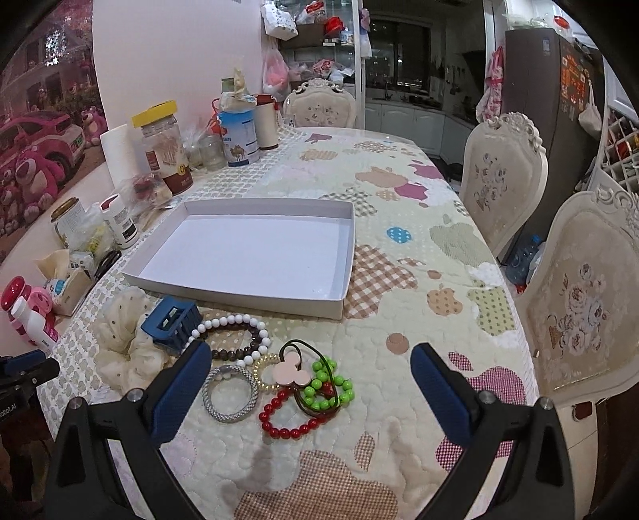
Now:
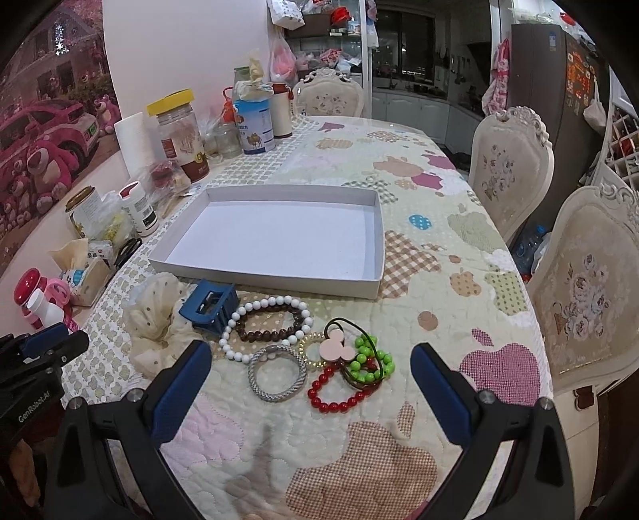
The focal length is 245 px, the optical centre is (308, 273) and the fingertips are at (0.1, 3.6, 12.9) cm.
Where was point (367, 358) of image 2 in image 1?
[323, 384]
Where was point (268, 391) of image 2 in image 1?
[221, 411]
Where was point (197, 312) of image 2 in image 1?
[158, 327]
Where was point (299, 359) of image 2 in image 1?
[251, 381]
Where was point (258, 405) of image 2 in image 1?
[211, 424]
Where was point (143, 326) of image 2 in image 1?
[109, 338]
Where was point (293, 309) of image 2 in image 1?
[252, 328]
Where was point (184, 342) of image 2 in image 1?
[146, 356]
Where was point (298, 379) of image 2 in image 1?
[250, 401]
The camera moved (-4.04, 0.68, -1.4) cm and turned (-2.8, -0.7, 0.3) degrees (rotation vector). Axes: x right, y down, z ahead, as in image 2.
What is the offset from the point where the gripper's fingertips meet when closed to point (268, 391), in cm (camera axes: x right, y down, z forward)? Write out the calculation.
Match in image 1: (221, 411)
Lens distortion: too large to triangulate
Depth by eye ~ 21.8 cm
Right of the camera ~ -3.9 cm
Down from the camera ~ 11.5 cm
From the fingertips = (right, down, depth) - fingertips = (-3.9, 11.5, 21.8) - (0.1, 3.6, 12.9) = (-4.0, 7.9, 8.9) cm
Would the fingertips close on that exact spot? no
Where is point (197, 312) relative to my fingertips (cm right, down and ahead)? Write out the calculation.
Match in image 1: (158, 327)
Lens distortion: too large to triangulate
Depth by eye ~ 25.6 cm
Right of the camera ~ -12.6 cm
Down from the camera ~ 4.4 cm
From the fingertips = (right, down, depth) - fingertips = (-12.6, 4.4, 25.6) - (0.1, 3.6, 12.9) = (-12.7, 0.8, 12.7) cm
Would the fingertips close on that exact spot? no
